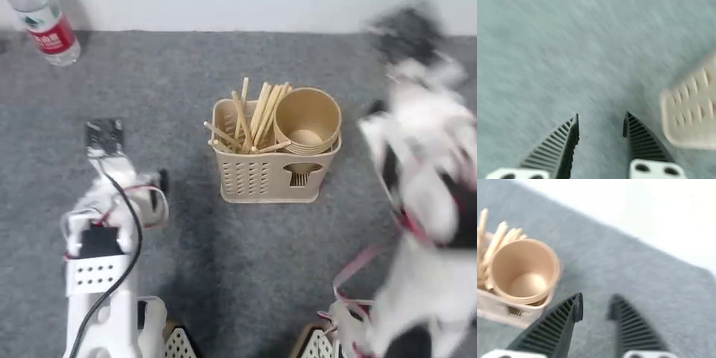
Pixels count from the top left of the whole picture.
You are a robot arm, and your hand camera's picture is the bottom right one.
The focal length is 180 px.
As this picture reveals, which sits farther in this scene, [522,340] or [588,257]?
[588,257]

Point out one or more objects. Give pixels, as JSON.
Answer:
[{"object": "cups", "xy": [522, 272]}]

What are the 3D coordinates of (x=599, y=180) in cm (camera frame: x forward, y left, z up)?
(42.5, -0.7, 20.7)

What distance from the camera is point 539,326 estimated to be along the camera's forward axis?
9.5 cm

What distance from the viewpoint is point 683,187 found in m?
0.385

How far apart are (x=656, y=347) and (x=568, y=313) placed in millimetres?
54

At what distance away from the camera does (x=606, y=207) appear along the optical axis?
0.478 m

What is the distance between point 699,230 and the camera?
463 mm

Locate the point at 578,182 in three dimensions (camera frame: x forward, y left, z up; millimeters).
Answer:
(443, 43, 212)

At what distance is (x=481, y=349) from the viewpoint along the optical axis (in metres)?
0.302

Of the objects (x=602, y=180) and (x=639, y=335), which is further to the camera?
(x=602, y=180)

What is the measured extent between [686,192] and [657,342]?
0.404 m

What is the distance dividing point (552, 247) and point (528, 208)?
0.120 metres

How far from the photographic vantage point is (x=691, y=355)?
43.6 centimetres

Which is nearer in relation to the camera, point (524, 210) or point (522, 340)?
point (522, 340)

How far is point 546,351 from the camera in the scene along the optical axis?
3.14 inches

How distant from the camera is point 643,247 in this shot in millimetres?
530

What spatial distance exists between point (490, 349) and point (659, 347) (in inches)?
12.71
